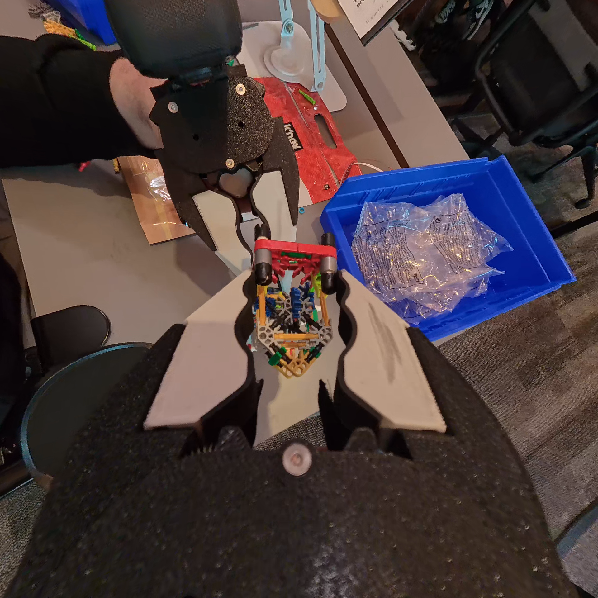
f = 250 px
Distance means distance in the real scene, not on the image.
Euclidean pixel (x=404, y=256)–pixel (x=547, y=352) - 159.8 cm
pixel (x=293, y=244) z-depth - 13.8 cm
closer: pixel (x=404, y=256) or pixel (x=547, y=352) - pixel (x=404, y=256)
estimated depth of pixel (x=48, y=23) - 37.2 cm
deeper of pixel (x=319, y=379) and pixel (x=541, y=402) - pixel (x=541, y=402)
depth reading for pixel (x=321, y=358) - 34.2 cm
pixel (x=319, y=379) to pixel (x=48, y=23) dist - 65.3 cm
